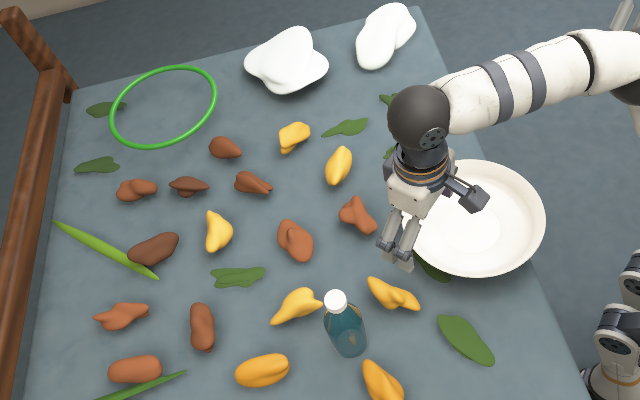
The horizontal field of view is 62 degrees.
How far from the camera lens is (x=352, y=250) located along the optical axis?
1.066 m

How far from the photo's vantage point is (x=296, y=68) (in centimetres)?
131.0

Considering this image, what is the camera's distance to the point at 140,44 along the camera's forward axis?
9.296 ft

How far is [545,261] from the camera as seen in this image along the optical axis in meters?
1.782

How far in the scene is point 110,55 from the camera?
2825mm

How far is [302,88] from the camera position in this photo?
4.415 feet

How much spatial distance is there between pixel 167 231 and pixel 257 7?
6.528 ft

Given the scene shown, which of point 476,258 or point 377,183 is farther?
point 377,183

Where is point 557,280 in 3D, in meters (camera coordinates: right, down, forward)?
(0.771, 0.261, 1.739)

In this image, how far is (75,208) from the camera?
1.254 metres

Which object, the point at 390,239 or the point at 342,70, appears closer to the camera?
the point at 390,239

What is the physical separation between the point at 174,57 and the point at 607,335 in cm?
229.8

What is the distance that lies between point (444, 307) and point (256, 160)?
0.542 meters

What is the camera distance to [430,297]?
983mm

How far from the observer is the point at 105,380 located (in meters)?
1.003

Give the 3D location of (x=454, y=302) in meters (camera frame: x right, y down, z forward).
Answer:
(0.244, 0.186, 0.970)

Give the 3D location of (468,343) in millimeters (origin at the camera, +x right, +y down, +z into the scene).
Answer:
(255, 246, 918)

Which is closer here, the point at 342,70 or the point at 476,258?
the point at 476,258

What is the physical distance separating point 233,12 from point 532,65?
2547 millimetres

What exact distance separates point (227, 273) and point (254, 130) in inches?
15.05

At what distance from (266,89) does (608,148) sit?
1356 mm

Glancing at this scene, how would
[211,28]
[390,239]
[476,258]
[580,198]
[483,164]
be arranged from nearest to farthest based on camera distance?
[390,239] < [476,258] < [483,164] < [580,198] < [211,28]

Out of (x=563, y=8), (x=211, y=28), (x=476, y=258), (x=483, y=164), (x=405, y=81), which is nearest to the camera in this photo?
(x=476, y=258)
